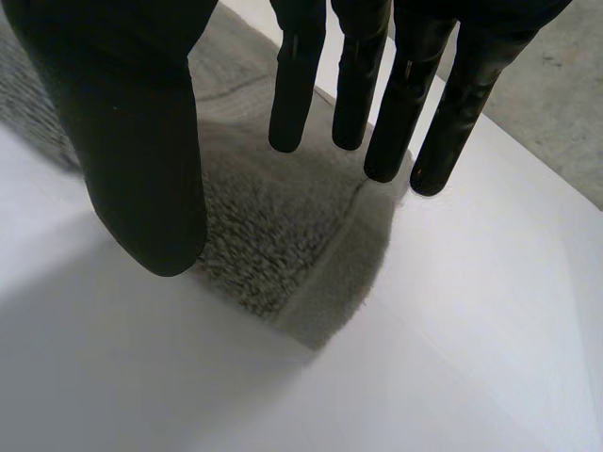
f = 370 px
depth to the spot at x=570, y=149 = 56.9 cm
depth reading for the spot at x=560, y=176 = 57.9 cm
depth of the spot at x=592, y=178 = 57.1 cm
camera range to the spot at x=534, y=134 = 58.2 cm
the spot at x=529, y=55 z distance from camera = 54.3 cm
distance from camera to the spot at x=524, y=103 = 57.1 cm
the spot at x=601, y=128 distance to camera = 54.0 cm
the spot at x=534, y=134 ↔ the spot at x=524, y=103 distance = 5.2 cm
